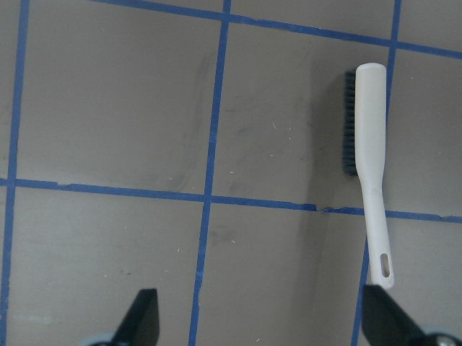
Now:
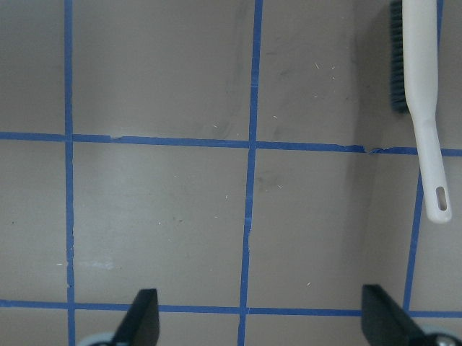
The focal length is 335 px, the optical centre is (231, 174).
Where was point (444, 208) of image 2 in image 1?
[387, 275]
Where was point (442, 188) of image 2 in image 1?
[385, 255]
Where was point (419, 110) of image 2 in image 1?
[367, 178]
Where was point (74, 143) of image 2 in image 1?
[17, 188]
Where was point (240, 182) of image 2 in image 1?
[193, 236]
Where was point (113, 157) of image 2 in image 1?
[60, 205]
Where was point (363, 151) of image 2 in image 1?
[315, 209]
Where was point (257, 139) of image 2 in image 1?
[212, 193]
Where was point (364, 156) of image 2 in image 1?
[315, 214]
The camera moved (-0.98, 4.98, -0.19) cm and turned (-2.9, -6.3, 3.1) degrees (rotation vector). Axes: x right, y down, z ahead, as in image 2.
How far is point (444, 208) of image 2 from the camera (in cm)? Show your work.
Match in image 1: (387, 275)
Lens distortion: small
Without the rotation = (387, 275) rotated by (2.9, 6.3, -3.1) degrees = (437, 252)
Parallax in y = 252 − 208 = 44 px
Pixels from centre = 252 − 174 = 78 px
Depth = (focal length × move down − pixels from centre × move ahead) / parallax = (335 × 4.98 − 78 × (-0.19)) / 44 = (1668.3 − (-14.82)) / 44 = 1683.12 / 44 = 38.3 cm
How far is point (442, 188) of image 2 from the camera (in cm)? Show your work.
Match in image 1: (385, 255)
Lens distortion: small
Without the rotation = (385, 255) rotated by (2.9, 6.3, -3.1) degrees = (434, 232)
Parallax in y = 232 − 188 = 44 px
Pixels from centre = 232 − 174 = 58 px
Depth = (focal length × move down − pixels from centre × move ahead) / parallax = (335 × 4.98 − 58 × (-0.19)) / 44 = (1668.3 − (-11.02)) / 44 = 1679.32 / 44 = 38.2 cm
